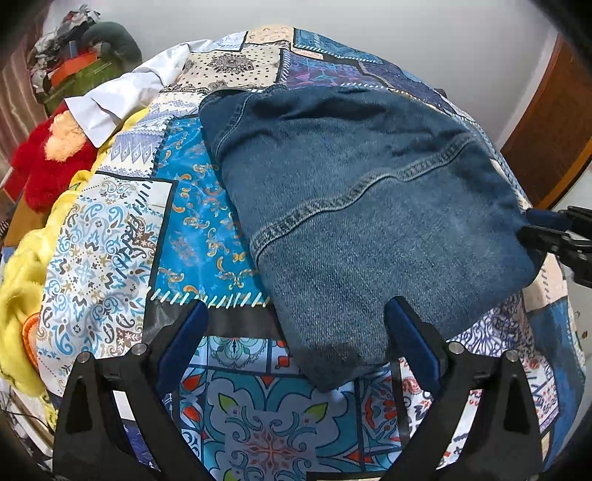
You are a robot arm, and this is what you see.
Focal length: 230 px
- Which is closest to the camera between the spot at (x=212, y=342) and the patchwork bedspread @ (x=207, y=237)?
= spot at (x=212, y=342)
- Checking: how far is the spot at (x=244, y=404) from my camera right now? Report lengths in cm.
= 13.0
- Please tell me the depth of the spot at (x=112, y=202) as seen from the camera. Report lengths in cm.
= 18.4
- Which is nearer to the camera, would you say: the spot at (x=276, y=73) or the spot at (x=311, y=390)?
= spot at (x=311, y=390)
- Of the spot at (x=352, y=75) and the spot at (x=326, y=407), which is a longer way from the camera?
= spot at (x=352, y=75)
